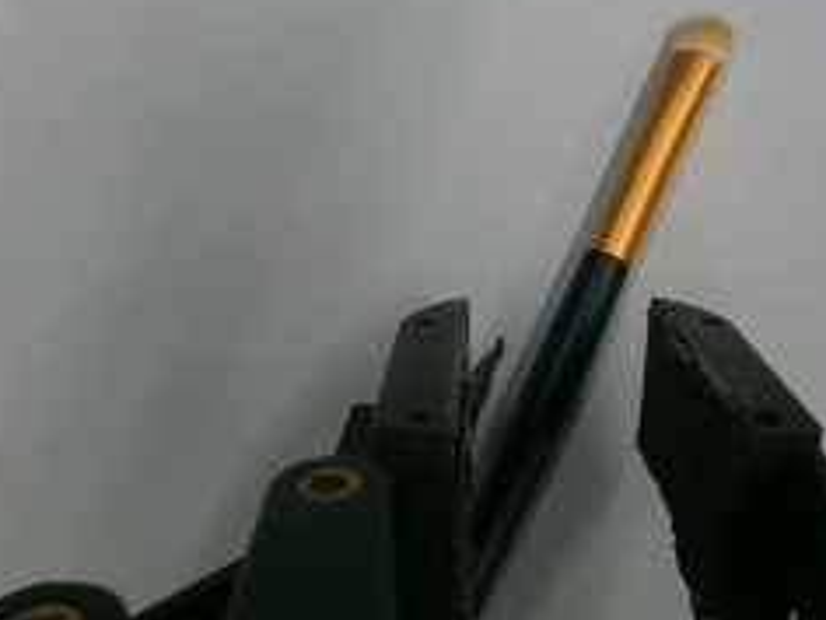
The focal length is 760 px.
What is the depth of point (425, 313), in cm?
10.0
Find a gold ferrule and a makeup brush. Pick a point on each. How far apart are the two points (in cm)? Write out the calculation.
Gold ferrule: at (687, 75), depth ≈ 12.0 cm
Makeup brush: at (516, 464), depth ≈ 11.5 cm
Difference across the image ≈ 6.6 cm
Depth difference = 12.0 - 11.5 = 0.5 cm
Straight-line distance = √(difference across the image² + depth difference²) = √(6.6² + 0.5²) = 6.6 cm
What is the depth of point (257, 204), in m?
0.119
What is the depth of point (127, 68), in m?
0.121
